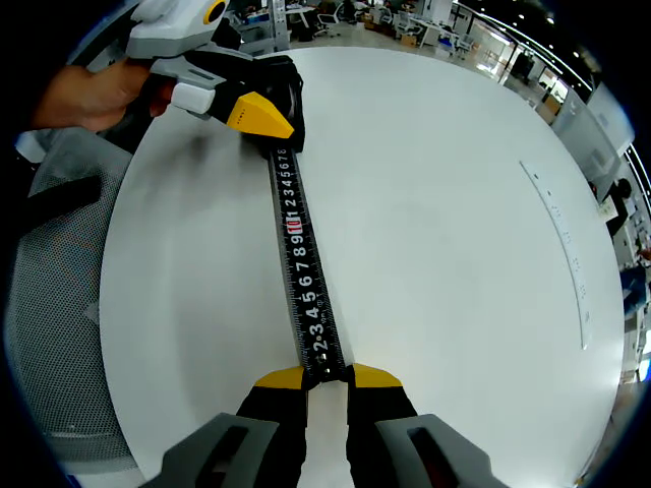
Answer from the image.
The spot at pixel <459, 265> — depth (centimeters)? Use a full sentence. The z-distance from the camera to the spot at pixel <459, 265> is 15.0 cm.
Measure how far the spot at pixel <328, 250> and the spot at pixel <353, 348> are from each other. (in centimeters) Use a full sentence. Measured point to point, the spot at pixel <328, 250> and the spot at pixel <353, 348> are 6.9 cm apart.
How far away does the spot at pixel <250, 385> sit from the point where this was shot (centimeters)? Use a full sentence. The z-distance from the camera to the spot at pixel <250, 385> is 12.1 cm.
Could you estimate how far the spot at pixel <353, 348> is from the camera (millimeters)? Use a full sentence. The camera sees the spot at pixel <353, 348> at a depth of 132 mm.
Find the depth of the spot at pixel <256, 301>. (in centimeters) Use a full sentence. Looking through the camera, the spot at pixel <256, 301> is about 14.0 cm away.
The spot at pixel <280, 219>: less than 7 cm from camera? No.
